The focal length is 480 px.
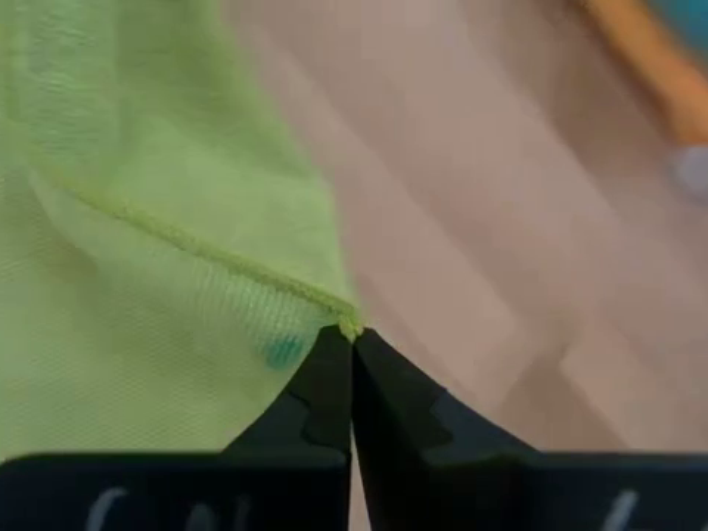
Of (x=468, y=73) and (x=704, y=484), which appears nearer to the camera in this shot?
(x=704, y=484)

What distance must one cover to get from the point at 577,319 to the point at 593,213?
0.198 ft

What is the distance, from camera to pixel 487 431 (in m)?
0.064

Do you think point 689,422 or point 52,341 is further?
point 689,422

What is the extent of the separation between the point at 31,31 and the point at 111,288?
0.091 meters

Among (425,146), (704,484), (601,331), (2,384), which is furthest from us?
(601,331)

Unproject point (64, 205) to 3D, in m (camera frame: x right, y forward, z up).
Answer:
(-0.098, 0.154, 0.020)

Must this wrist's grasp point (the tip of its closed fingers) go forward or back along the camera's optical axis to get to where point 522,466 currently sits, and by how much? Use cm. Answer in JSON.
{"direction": "back", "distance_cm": 7.2}

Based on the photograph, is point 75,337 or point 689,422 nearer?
point 75,337

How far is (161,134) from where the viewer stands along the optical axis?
0.547 ft

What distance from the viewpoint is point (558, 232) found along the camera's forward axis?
265 mm

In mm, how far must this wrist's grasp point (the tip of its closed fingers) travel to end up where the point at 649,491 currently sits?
75

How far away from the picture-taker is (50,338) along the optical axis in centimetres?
15.4

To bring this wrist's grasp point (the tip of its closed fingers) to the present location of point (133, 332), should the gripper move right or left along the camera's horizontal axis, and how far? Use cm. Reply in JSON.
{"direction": "left", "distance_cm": 7.5}

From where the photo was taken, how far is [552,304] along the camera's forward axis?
0.258 metres

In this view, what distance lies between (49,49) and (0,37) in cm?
1.7

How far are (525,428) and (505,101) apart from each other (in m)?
0.168

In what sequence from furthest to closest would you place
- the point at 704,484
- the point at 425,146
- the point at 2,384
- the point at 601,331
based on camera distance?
the point at 601,331, the point at 425,146, the point at 2,384, the point at 704,484

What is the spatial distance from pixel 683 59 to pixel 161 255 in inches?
11.32

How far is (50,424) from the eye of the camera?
0.153 meters

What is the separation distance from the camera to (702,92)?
10.87 inches

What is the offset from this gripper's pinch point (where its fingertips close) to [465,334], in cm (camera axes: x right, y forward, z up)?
(5.2, 12.6, -1.4)

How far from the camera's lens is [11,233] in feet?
0.503

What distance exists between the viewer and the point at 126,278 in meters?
0.154

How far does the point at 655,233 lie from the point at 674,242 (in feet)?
0.054

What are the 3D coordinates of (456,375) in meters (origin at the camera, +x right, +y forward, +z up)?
(0.048, 0.231, -0.052)

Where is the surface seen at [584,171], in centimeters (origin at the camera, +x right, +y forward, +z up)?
(12.7, 27.7, 5.2)
